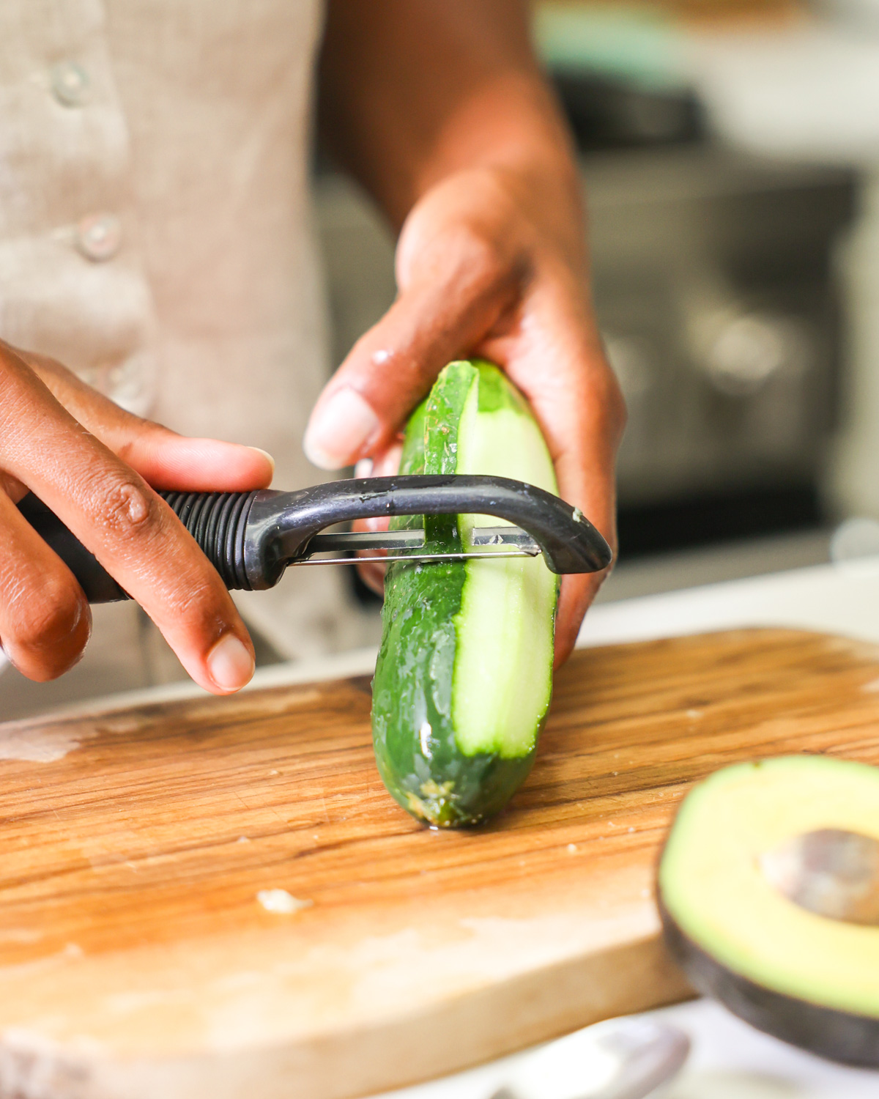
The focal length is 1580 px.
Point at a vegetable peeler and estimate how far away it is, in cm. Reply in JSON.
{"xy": [313, 509], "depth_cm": 43.3}
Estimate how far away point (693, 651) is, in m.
0.565
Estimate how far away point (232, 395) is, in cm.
62.9
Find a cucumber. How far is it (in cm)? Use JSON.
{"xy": [465, 618], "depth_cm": 42.5}
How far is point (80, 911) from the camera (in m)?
0.407
